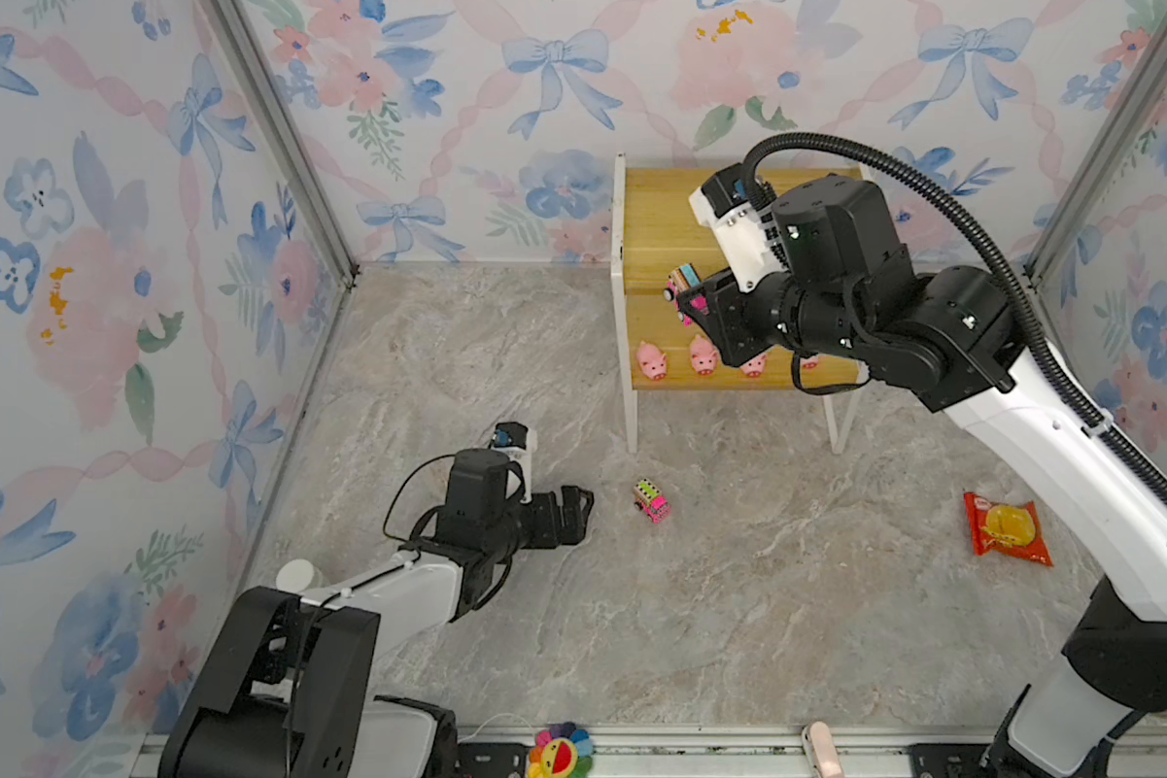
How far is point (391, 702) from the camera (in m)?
0.669
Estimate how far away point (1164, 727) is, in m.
0.795
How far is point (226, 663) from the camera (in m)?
0.451
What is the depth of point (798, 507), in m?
0.954
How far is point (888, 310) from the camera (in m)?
0.470
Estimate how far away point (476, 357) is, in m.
1.108
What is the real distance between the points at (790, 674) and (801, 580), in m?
0.114
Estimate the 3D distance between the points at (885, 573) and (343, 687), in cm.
66.3
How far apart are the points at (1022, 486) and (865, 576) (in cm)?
26.3
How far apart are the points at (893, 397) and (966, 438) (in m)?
0.112
